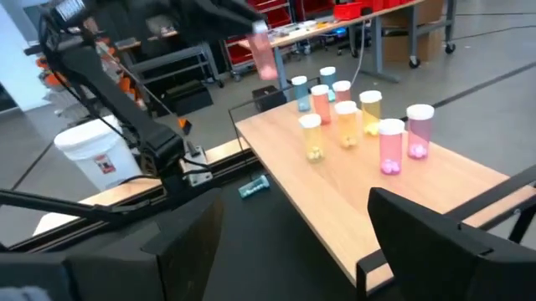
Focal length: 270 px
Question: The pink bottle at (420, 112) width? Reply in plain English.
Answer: Roughly 2.3cm.

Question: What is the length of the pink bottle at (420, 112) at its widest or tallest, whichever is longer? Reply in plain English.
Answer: Somewhere around 6.5cm.

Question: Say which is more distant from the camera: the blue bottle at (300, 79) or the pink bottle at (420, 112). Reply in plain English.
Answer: It's the blue bottle.

